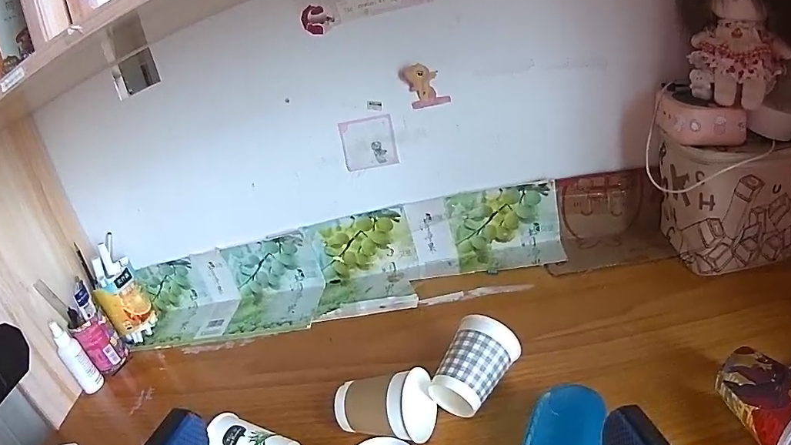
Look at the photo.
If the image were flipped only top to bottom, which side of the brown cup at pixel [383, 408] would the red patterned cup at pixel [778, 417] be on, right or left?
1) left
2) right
2)
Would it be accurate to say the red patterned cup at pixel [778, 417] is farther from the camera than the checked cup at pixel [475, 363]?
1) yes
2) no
2)
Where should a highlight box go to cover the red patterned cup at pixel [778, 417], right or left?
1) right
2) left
1)
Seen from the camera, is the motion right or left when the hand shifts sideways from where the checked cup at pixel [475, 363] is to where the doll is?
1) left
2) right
2)
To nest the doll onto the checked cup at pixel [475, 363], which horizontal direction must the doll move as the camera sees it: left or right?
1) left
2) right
1)
